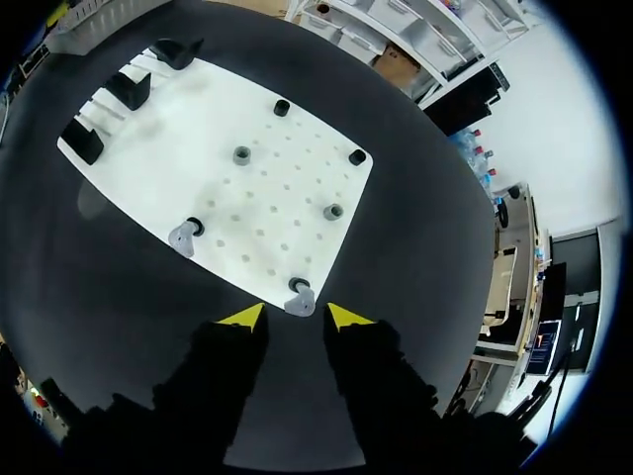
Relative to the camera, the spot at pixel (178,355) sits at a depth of 0.11 m.
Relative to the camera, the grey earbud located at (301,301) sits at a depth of 0.11 m.
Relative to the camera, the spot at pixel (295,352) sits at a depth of 0.14 m.
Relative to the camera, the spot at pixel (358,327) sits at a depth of 0.08 m.
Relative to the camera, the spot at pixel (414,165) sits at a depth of 0.22 m.
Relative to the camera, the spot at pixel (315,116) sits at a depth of 0.18 m.
